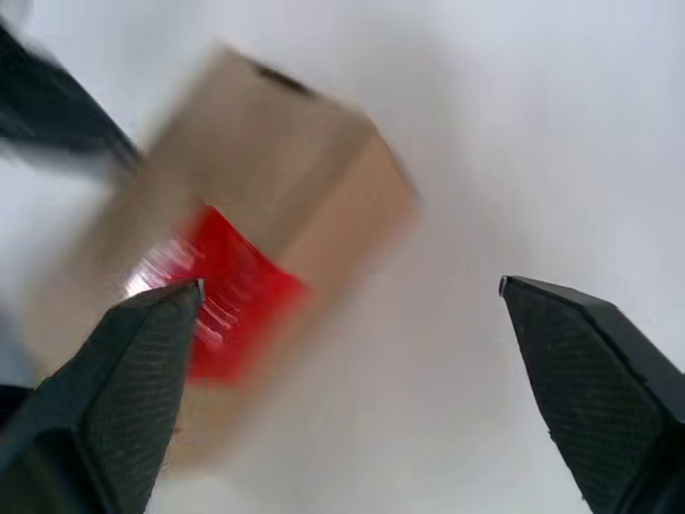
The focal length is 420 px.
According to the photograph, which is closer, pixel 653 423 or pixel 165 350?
pixel 653 423

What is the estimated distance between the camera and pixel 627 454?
0.199 ft

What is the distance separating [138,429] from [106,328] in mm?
18

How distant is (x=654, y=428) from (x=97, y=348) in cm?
8.1

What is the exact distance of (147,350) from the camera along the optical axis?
0.07 m

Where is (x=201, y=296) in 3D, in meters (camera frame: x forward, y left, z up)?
(0.105, 0.034, -0.010)

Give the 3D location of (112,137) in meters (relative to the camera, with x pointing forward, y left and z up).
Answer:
(0.124, 0.066, 0.035)

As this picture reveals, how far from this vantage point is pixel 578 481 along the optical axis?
72 mm

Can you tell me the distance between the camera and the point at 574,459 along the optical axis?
7.3 cm

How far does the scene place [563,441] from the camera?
0.08 m

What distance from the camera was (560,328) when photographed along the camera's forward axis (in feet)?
0.25

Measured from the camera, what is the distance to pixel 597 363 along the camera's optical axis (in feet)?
0.22

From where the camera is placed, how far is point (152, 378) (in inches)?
2.87

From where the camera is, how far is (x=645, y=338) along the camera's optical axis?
66mm

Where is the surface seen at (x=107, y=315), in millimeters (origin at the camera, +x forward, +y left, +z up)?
(76, 42, -11)

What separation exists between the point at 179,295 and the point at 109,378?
0.102ft

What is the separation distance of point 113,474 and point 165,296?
0.111 feet
